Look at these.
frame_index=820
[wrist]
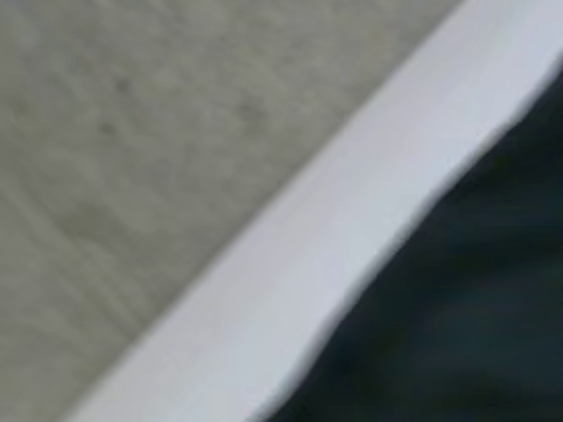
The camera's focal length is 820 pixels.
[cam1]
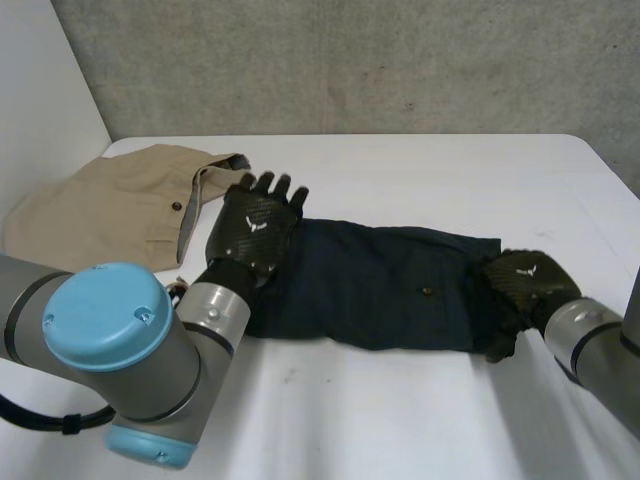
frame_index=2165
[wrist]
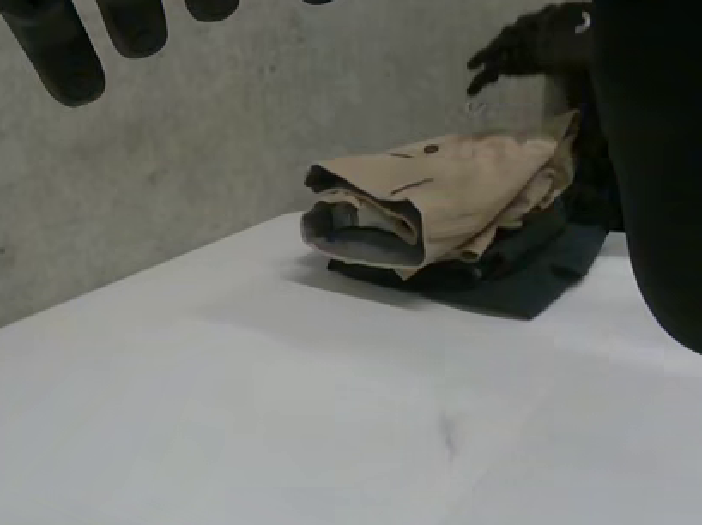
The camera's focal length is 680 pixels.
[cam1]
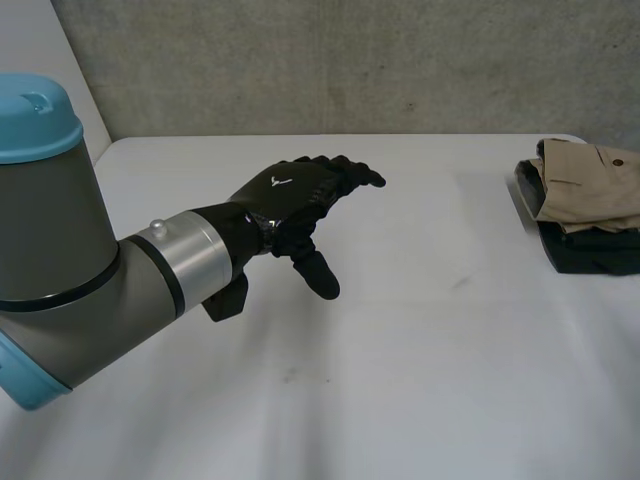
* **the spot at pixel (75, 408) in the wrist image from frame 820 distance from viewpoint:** 25.8 in
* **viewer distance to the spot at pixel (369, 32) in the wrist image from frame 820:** 32.1 in
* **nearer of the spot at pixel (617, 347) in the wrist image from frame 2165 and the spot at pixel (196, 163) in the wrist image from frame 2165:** The spot at pixel (617, 347) in the wrist image from frame 2165
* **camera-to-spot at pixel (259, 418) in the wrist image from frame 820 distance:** 14.7 in
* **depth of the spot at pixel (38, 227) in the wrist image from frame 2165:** 28.1 in
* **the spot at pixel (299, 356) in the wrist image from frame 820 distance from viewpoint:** 17.0 in
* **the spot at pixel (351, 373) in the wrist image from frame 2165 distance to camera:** 19.7 in
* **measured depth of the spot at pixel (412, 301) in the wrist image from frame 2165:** 24.5 in
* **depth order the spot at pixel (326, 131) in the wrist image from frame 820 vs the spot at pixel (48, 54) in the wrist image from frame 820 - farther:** The spot at pixel (326, 131) in the wrist image from frame 820
